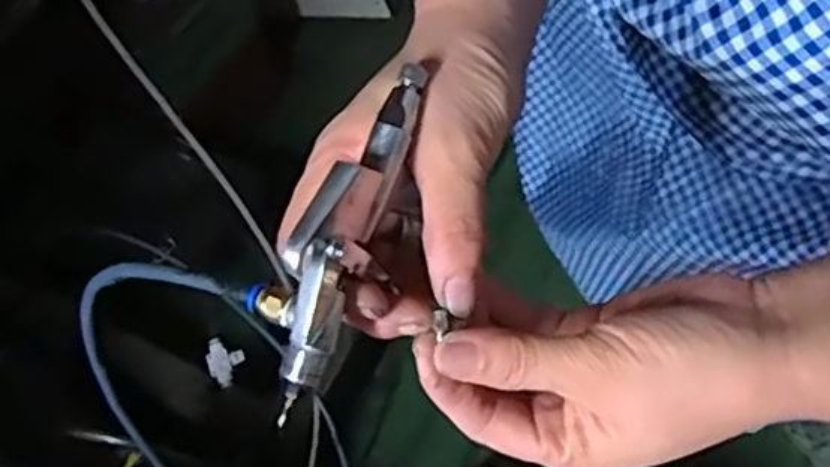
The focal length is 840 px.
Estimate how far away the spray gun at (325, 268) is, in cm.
28.1
